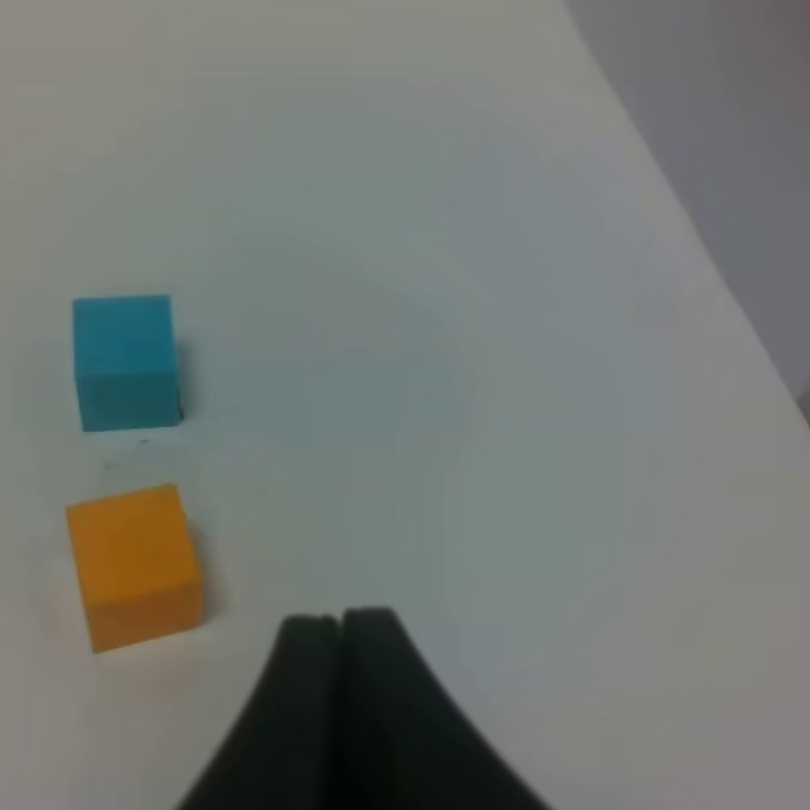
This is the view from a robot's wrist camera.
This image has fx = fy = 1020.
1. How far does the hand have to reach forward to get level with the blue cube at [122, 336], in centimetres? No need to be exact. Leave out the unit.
30
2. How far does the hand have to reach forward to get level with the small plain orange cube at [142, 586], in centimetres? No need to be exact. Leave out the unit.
20
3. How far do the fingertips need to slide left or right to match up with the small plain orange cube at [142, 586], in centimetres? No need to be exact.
left by 5
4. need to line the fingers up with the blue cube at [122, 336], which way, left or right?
left
